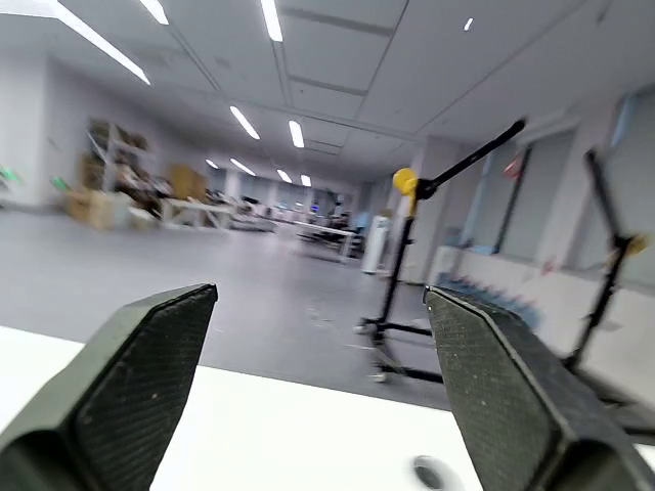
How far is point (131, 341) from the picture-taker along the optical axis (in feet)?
0.229

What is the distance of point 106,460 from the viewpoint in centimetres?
6.8

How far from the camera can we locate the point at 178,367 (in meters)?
0.083

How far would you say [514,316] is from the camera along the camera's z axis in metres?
0.077

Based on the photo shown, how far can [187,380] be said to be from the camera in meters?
0.089

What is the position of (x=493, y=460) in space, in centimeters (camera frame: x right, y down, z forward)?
(3.9, 4.5, 7.3)

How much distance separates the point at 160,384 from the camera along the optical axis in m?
0.076

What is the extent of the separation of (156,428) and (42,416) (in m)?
0.023

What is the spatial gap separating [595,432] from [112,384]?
0.102 metres

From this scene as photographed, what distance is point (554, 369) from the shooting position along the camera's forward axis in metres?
0.067

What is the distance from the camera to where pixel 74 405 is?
0.064 meters

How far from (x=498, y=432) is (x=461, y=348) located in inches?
0.85

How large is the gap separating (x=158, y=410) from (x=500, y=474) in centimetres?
8.3

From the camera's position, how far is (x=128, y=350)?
2.71 inches

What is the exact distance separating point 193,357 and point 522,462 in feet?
0.288

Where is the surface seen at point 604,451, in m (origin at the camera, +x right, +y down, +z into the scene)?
(0.055, 0.036, 0.061)

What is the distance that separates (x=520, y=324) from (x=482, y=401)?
0.021 meters

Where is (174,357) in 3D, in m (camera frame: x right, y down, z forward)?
(-0.040, 0.023, 0.081)
